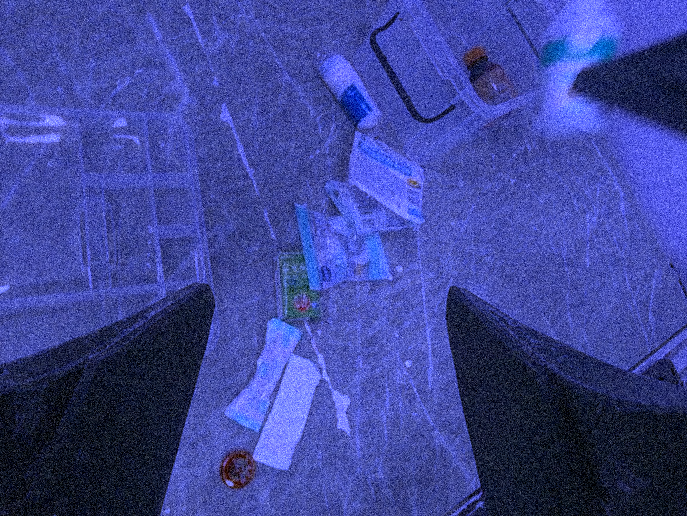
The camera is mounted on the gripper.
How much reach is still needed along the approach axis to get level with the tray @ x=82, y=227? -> Approximately 0.149 m.
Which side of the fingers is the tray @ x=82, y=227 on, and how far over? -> 0.207 m left.
